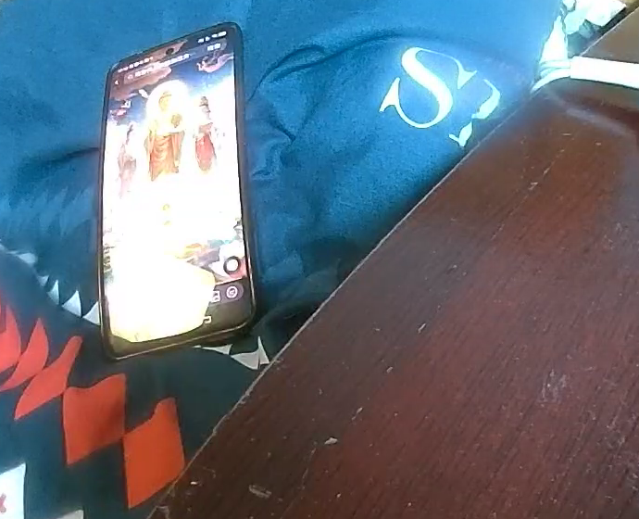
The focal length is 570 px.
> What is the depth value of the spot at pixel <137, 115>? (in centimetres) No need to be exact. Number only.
28
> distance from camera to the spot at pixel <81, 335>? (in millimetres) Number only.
250
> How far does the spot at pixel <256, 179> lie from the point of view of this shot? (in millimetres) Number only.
263
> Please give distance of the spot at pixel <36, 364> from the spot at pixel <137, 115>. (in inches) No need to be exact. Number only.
5
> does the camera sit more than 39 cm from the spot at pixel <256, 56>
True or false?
false
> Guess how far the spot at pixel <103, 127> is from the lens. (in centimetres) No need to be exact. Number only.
29
